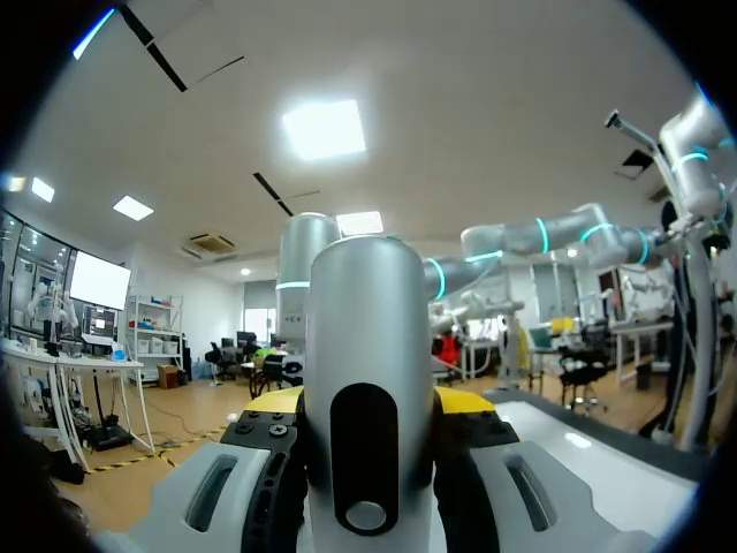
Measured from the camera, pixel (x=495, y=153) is 200 centimetres away.
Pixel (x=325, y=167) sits 225 centimetres from the camera.
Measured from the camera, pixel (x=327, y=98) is 142 centimetres away.
